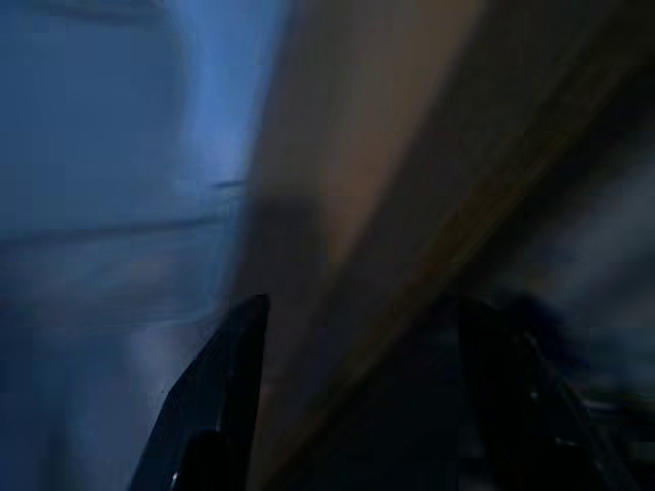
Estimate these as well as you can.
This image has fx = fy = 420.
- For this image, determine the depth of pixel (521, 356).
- 8.1 centimeters
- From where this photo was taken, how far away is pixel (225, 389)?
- 7.3 centimeters
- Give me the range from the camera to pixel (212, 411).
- 6.9 centimeters
